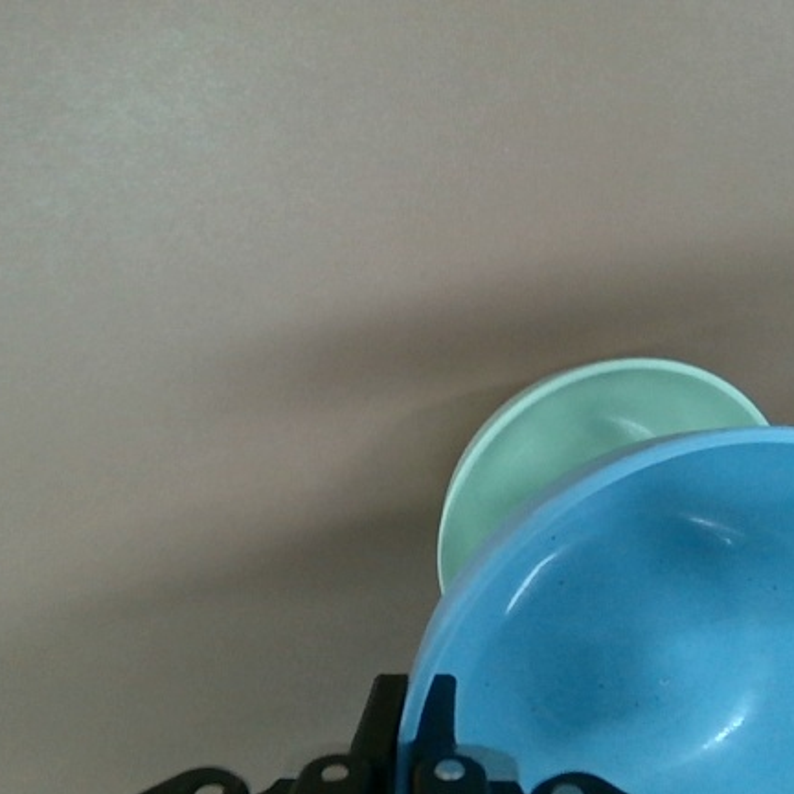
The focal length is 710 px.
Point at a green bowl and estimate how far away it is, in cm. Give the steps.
Location: (587, 412)
Edge pixels: (443, 510), (709, 373)
Span in the image = √((709 − 443)² + (510 − 373)²) = 299 px
Actual span ≈ 11.0 cm
Depth = focal length × actual span / span in the image = 710 × 11.0 / 299 = 26.1 cm
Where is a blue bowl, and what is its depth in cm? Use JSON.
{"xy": [750, 625], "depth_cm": 17.0}
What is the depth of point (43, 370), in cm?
25.6
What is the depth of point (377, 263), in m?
0.266
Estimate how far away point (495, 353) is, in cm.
28.4
